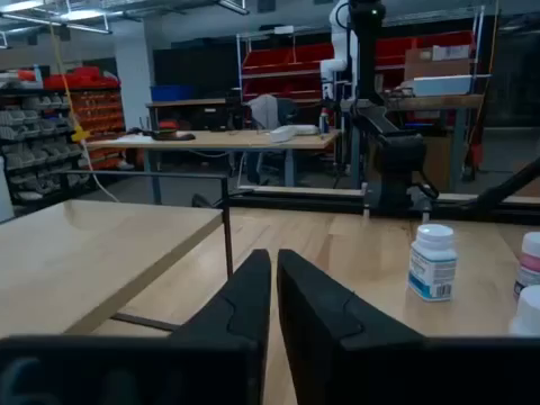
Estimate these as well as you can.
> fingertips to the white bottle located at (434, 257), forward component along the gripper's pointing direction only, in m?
0.279 m.
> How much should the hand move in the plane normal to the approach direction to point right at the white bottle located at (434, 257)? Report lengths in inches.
Right by 8.2 in, down by 5.7 in.
